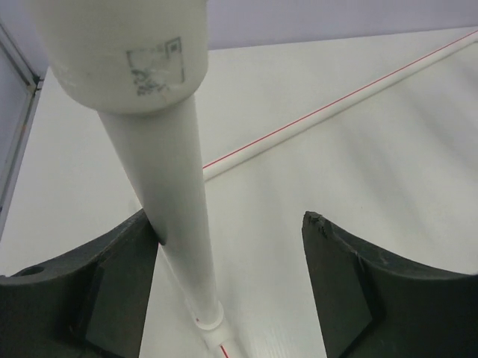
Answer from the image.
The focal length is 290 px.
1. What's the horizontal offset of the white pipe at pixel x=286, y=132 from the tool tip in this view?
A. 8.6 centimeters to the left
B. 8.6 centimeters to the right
B
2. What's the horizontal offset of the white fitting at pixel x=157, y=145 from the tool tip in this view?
1.9 centimeters to the left
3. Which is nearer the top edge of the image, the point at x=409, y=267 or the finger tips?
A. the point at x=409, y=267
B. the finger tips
B
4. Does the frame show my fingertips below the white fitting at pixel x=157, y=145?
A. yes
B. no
A
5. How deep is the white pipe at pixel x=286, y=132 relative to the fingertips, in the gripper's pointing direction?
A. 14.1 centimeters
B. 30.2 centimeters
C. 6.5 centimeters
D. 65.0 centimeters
B
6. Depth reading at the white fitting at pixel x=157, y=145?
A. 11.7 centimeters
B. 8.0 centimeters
B
